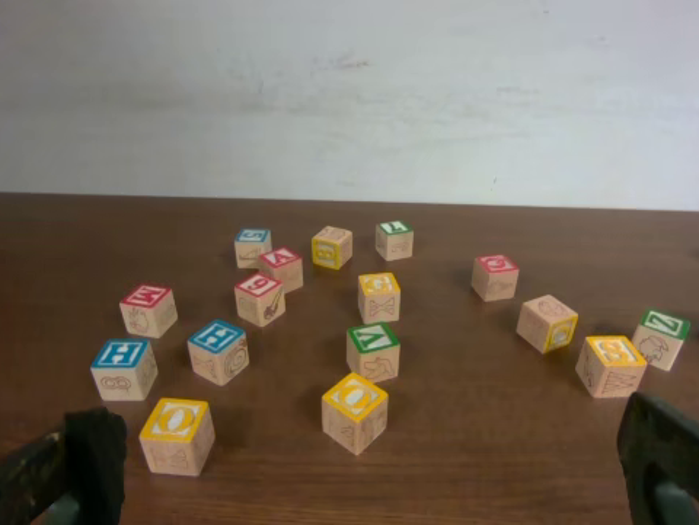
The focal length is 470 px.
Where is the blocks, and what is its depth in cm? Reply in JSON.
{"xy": [356, 413], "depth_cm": 28.0}
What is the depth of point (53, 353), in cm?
37.2
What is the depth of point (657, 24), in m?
0.52
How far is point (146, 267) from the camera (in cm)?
48.7
